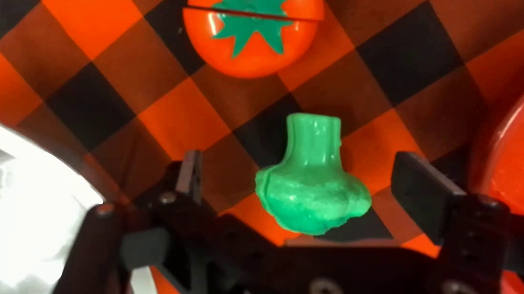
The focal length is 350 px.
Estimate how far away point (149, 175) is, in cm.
21.3
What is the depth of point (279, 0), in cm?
13.7
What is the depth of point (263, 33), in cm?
14.0
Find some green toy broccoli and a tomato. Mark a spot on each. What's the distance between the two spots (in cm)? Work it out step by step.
Green toy broccoli: pixel (315, 189), depth ≈ 15.7 cm
Tomato: pixel (253, 14), depth ≈ 13.7 cm
Gap across the image ≈ 7.8 cm
Depth gap = 15.7 - 13.7 = 2.0 cm
Distance = √(gap across the image² + depth gap²) = √(7.8² + 2.0²) = 8.1 cm
